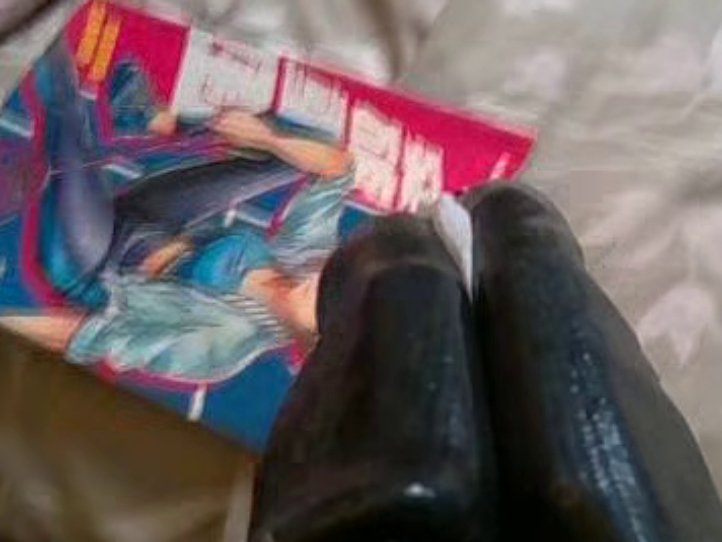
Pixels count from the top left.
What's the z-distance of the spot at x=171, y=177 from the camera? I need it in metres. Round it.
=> I'd say 0.33 metres.
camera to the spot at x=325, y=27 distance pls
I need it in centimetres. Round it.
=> 37 centimetres or so.
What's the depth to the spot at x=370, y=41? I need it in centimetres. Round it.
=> About 36 centimetres from the camera.
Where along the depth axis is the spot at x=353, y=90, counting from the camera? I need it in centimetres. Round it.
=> 33 centimetres, roughly.
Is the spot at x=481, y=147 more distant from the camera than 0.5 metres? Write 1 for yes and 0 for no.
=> 0
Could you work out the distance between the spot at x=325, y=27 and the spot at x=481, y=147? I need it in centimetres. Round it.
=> Around 10 centimetres.
